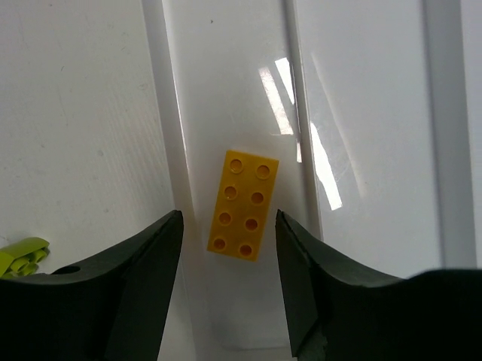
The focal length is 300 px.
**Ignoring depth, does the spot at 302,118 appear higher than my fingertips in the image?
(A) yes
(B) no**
A

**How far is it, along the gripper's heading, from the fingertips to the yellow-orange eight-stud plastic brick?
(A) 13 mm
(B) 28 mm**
B

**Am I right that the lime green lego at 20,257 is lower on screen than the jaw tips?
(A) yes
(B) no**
A

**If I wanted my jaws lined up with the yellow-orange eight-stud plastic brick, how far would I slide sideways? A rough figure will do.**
Right: 9 mm.

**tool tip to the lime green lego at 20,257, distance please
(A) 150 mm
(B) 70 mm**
A

